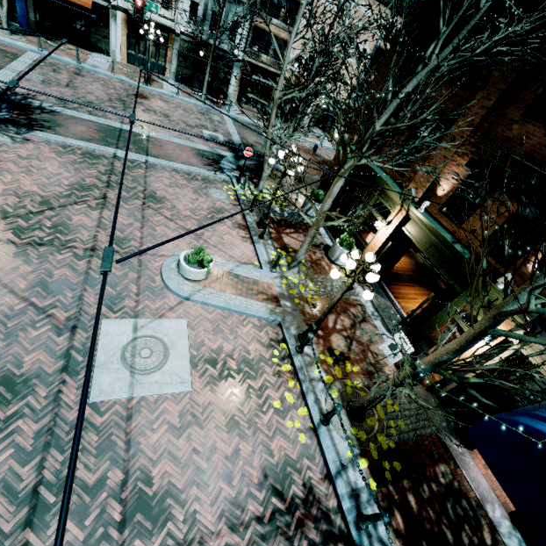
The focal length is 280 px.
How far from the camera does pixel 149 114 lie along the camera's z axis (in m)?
17.3

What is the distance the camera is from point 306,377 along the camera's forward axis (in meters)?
7.85

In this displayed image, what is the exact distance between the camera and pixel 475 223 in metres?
8.26

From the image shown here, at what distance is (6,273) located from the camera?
698 centimetres

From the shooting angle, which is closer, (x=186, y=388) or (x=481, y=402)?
(x=186, y=388)

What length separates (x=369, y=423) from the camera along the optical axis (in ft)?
24.8

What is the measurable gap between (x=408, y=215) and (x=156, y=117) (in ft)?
52.5

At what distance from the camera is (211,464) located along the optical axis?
5.74 m

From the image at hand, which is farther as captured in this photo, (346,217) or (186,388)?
(346,217)

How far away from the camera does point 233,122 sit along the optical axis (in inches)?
874

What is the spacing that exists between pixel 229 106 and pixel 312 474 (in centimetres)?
2483

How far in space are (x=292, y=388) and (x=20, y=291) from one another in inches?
284

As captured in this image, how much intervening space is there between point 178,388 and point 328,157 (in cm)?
2386

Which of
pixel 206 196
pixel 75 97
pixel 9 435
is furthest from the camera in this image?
pixel 75 97

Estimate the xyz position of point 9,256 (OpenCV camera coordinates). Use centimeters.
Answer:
(-689, -43, 732)

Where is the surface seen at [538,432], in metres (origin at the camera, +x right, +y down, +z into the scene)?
(3.68, 2.21, 3.90)

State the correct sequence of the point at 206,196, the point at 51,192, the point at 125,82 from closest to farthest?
the point at 51,192, the point at 206,196, the point at 125,82

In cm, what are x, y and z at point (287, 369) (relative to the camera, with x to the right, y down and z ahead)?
(42, 273, 800)

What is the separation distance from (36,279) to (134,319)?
265 centimetres

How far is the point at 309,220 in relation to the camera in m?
9.48

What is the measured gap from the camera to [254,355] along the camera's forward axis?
7913 mm

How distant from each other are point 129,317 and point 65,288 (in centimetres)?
179

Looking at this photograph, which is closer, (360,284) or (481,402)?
(360,284)
